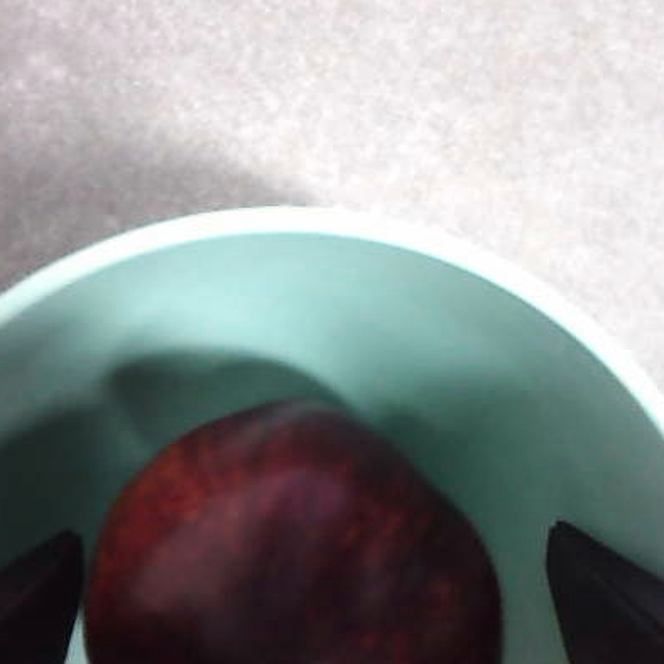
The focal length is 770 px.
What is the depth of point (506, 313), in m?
0.108
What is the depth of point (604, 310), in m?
0.167
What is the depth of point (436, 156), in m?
0.163
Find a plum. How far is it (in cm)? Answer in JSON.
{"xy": [293, 588], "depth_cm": 9.5}
